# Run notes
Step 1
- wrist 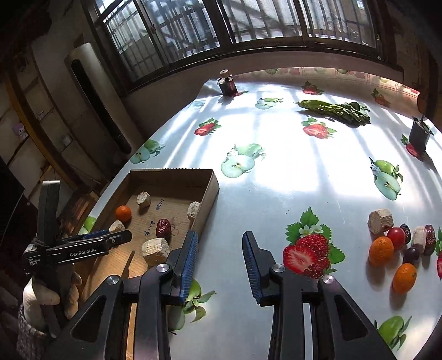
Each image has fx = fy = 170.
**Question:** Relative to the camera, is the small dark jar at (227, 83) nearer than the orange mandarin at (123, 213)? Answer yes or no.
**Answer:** no

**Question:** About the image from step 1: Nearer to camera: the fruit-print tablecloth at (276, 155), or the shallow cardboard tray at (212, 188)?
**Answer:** shallow cardboard tray

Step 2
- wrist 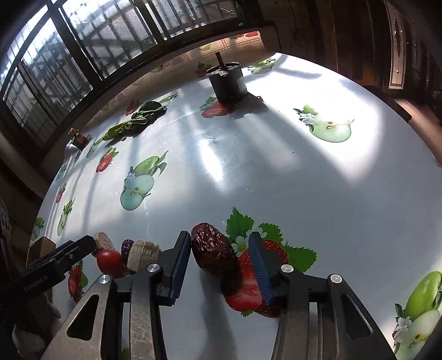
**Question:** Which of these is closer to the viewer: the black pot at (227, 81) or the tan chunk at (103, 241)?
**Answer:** tan chunk

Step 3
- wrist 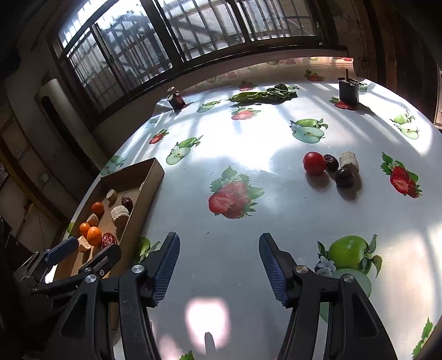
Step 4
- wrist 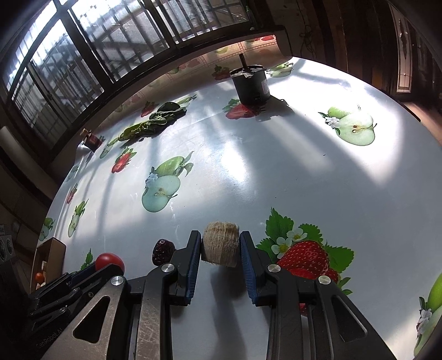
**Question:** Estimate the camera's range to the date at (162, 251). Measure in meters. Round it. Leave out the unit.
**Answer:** 0.14

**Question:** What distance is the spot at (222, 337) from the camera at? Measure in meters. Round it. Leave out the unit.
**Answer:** 0.09

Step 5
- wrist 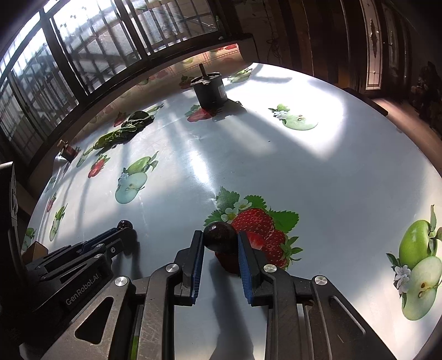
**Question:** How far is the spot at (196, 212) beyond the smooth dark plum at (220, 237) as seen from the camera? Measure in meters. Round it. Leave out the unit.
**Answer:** 0.05

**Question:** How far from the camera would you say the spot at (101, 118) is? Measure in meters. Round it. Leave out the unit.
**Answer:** 0.50

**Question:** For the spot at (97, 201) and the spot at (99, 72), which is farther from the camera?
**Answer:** spot at (99, 72)

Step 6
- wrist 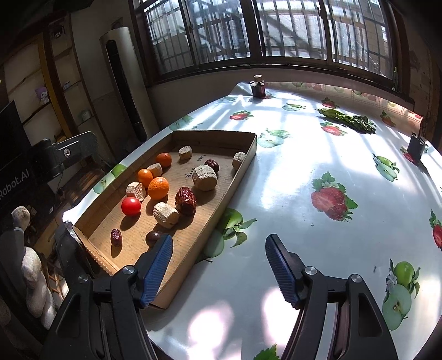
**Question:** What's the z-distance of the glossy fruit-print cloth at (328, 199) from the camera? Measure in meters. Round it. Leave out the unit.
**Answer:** 0.20

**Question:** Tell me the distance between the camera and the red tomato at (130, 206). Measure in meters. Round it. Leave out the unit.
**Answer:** 0.22

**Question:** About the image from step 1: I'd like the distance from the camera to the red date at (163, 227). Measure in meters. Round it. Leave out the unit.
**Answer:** 0.22

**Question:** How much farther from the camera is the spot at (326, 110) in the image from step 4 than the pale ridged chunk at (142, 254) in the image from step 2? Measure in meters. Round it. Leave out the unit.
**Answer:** 0.06

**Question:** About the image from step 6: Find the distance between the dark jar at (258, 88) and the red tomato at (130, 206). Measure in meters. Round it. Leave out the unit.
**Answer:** 0.64

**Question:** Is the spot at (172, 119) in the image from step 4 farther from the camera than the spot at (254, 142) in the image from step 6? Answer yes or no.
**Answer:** yes

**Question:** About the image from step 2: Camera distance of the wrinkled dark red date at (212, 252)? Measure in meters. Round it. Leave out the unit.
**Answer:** 0.11

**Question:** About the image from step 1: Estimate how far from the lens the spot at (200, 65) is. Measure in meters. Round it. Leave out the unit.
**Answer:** 1.06

